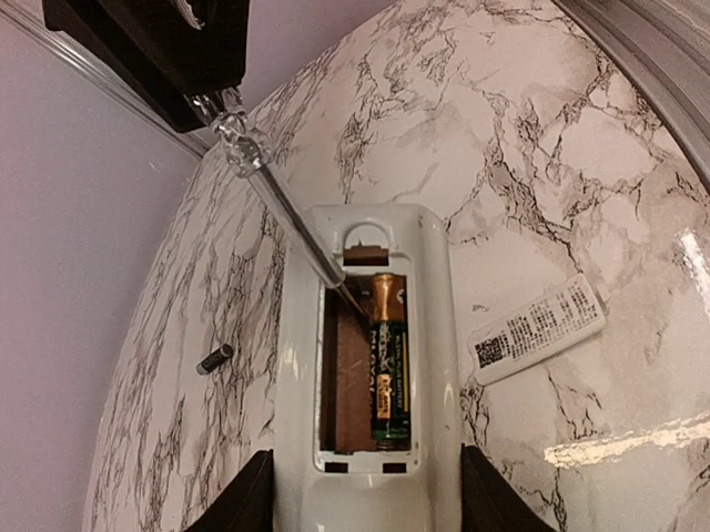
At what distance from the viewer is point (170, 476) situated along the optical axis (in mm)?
257

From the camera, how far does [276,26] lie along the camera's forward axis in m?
0.552

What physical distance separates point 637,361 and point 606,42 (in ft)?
0.648

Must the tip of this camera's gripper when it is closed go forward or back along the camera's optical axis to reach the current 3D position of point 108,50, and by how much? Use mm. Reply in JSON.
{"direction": "back", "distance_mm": 22}

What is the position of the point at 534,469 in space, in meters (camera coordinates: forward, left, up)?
(0.109, -0.060, -0.068)

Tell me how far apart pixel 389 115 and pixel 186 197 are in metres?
0.527

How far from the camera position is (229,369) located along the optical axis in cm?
26.7

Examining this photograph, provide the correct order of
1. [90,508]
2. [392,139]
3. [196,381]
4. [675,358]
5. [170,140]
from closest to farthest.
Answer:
[675,358]
[392,139]
[196,381]
[90,508]
[170,140]

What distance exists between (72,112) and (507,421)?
87.7cm

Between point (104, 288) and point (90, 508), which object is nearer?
point (90, 508)

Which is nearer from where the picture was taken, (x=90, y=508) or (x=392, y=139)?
(x=392, y=139)

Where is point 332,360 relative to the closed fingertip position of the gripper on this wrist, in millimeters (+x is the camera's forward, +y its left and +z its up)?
(0, 9, 31)

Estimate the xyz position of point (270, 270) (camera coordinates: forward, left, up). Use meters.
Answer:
(0.293, 0.073, 0.002)

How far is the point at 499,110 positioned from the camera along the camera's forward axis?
0.206 metres

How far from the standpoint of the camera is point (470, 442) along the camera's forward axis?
0.130 meters

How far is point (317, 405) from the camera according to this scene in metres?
0.085

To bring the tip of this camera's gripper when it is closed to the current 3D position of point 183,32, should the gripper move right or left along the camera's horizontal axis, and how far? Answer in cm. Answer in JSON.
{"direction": "left", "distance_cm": 4.1}

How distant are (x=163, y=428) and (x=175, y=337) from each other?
0.350 ft

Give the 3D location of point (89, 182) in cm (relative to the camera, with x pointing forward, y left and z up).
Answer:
(57.7, 52.6, 17.7)

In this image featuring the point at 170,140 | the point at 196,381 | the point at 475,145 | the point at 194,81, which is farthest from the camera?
the point at 170,140

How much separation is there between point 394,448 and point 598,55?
238 millimetres

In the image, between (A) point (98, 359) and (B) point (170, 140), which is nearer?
(A) point (98, 359)

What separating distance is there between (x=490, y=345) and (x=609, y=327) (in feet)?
0.158

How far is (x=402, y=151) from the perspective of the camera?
25.3cm

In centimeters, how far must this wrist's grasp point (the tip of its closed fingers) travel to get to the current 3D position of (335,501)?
2.0

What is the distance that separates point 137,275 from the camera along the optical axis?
62.0 cm

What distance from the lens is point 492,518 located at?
0.062 meters
